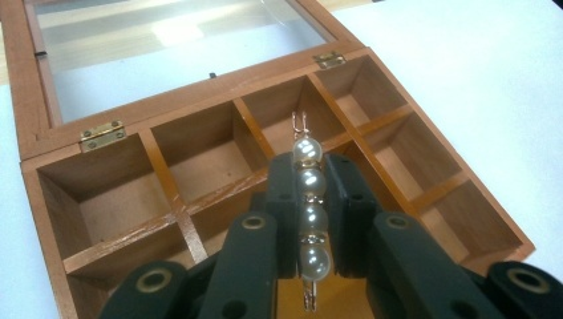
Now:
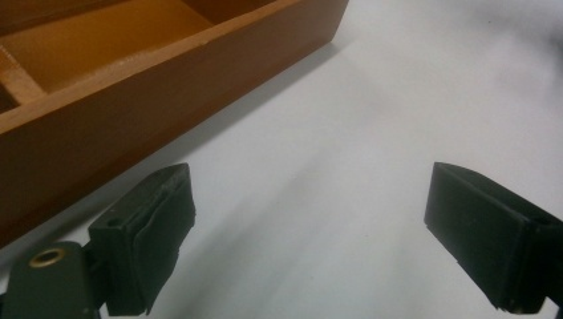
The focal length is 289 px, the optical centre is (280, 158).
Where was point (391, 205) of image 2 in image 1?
out of view
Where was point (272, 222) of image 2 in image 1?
out of view
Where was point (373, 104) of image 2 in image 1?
out of view
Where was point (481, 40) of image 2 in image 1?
out of view
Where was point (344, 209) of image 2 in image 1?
out of view
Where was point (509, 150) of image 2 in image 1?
out of view
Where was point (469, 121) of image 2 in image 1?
out of view
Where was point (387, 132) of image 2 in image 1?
out of view
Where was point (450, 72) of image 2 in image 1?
out of view
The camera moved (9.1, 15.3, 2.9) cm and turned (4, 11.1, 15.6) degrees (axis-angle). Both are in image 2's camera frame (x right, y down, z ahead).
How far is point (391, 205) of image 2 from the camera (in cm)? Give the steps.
In image 1: out of view, so can't triangulate
Depth by eye ≈ 15.7 cm
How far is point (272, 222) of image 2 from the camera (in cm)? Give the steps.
In image 1: out of view, so can't triangulate
Depth by eye ≈ 13.7 cm
